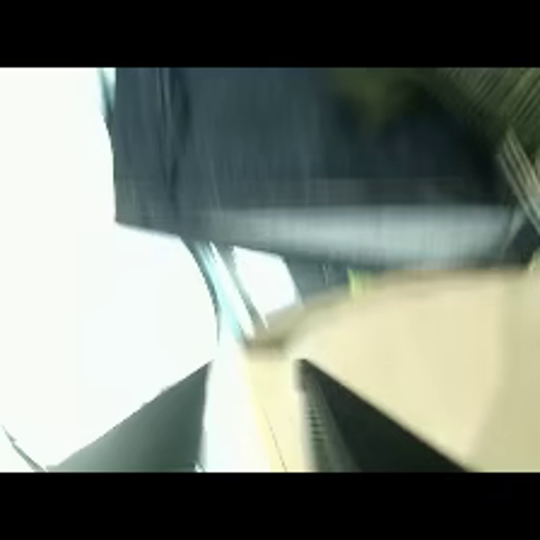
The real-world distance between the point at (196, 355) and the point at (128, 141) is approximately 0.120 m.
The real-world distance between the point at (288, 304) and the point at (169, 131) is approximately 0.110 m.
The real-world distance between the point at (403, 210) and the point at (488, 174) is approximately 0.046 m.
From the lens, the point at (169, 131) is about 0.291 m away.
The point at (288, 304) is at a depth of 0.315 m.
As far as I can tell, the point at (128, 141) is 0.292 m from the camera.
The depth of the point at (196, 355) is 0.321 m.
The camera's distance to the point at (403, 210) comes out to 0.302 m.
